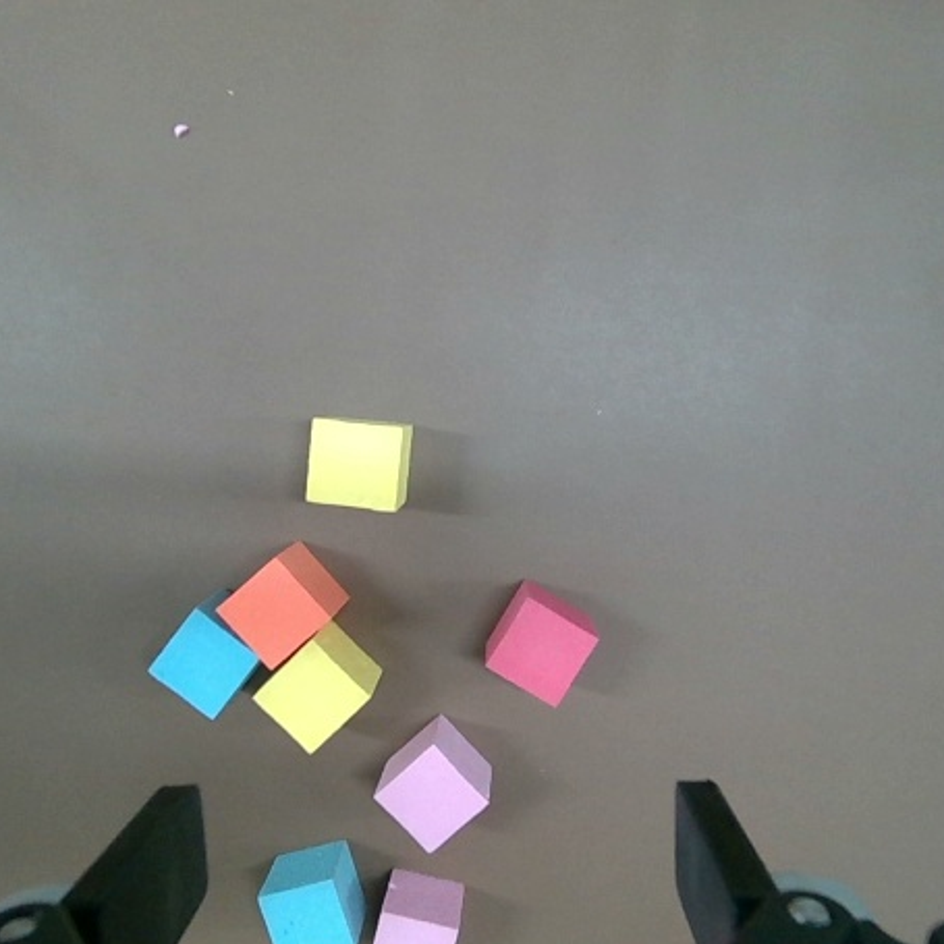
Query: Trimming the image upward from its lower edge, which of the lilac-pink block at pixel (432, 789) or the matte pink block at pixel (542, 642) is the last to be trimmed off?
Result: The matte pink block.
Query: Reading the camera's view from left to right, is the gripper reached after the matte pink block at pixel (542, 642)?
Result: No.
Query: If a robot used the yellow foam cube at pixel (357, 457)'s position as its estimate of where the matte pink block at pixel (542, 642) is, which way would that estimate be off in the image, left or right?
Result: Left.
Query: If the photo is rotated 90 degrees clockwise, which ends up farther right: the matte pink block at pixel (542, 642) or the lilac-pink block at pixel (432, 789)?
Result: The matte pink block.
